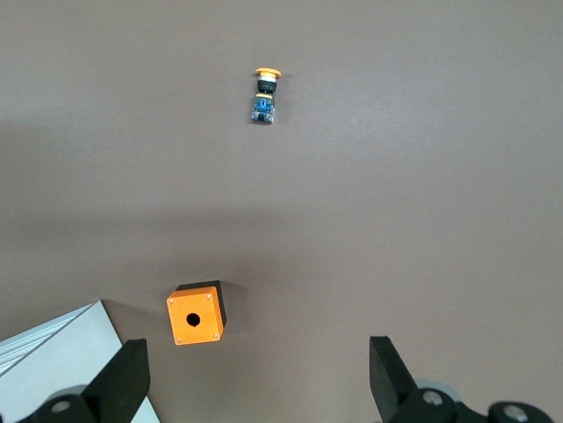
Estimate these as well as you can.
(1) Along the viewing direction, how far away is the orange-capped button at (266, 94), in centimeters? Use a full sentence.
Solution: The orange-capped button at (266, 94) has a depth from the camera of 55.8cm.
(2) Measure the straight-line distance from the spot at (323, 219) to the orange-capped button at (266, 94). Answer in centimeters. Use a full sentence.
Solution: The spot at (323, 219) and the orange-capped button at (266, 94) are 21.5cm apart.
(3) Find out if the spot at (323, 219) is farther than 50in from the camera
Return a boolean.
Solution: False
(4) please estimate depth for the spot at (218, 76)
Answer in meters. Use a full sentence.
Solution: In this image, the depth of the spot at (218, 76) is roughly 0.584m.
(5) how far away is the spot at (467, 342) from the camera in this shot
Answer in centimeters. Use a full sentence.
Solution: The spot at (467, 342) sits 63.2cm from the camera.
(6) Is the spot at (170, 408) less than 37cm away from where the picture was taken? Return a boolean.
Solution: False
